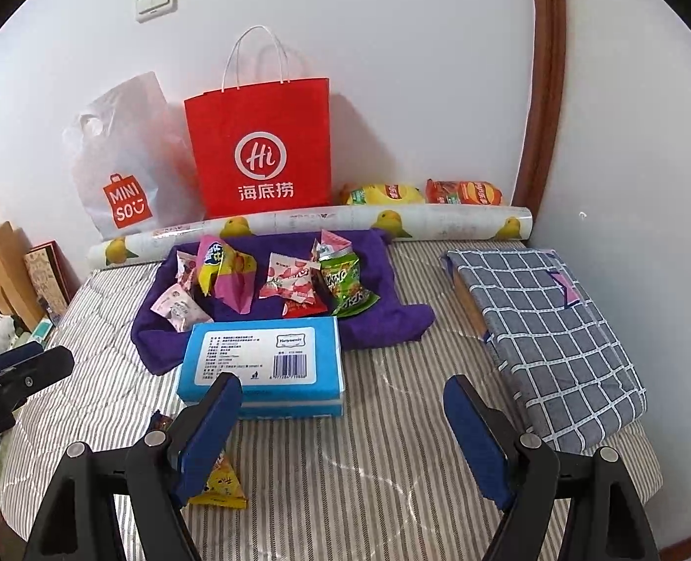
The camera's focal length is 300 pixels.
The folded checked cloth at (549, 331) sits 12.9 inches from the camera.
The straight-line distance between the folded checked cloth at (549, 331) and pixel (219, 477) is 16.0 inches.
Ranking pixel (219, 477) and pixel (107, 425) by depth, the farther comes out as pixel (107, 425).
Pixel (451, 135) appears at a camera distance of 22.2 inches.
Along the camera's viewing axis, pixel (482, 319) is 14.3 inches out.
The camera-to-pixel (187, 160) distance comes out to 18.3 inches.
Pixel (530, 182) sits 23.6 inches from the camera.
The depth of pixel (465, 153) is 23.3 inches.
